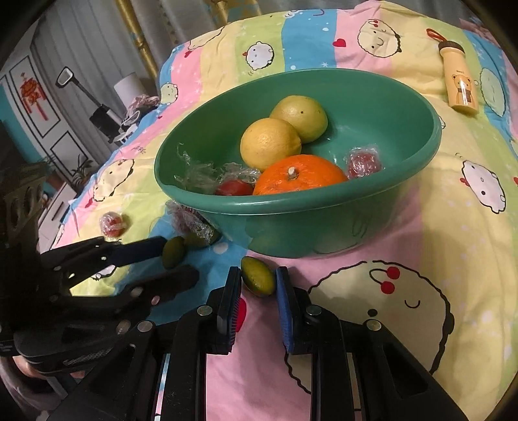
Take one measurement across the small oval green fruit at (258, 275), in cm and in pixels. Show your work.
Actual span ≈ 2.5 cm
Endpoints: (254, 257), (263, 297)
Span in the image = sqrt((263 - 254)^2 + (297 - 257)^2) = 41 px
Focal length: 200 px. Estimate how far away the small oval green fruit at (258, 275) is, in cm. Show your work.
Depth = focal length * actual span / span in the image = 200 * 2.5 / 41 = 12.2 cm
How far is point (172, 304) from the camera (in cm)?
13.5
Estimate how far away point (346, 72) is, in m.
0.146
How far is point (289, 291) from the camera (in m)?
0.093
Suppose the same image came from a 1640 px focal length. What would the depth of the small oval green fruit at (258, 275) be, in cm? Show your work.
Depth = focal length * actual span / span in the image = 1640 * 2.5 / 41 = 100.0 cm
